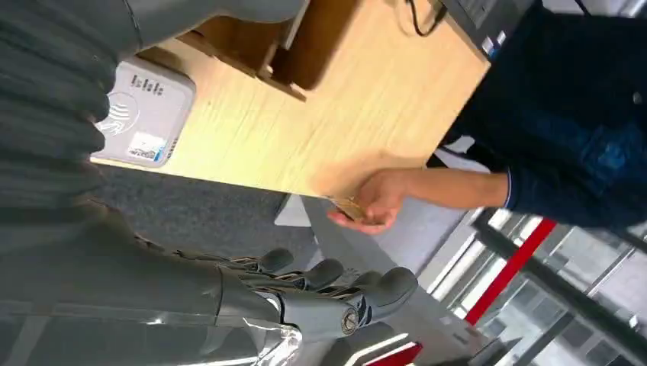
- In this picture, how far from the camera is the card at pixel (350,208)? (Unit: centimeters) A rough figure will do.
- 54 centimeters
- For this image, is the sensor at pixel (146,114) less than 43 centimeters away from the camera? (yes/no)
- yes
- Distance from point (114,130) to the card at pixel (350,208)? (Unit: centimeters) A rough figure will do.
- 36 centimeters
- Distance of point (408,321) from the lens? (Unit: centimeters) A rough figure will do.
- 111 centimeters
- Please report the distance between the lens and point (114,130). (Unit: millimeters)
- 252 millimeters
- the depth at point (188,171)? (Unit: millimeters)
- 339 millimeters
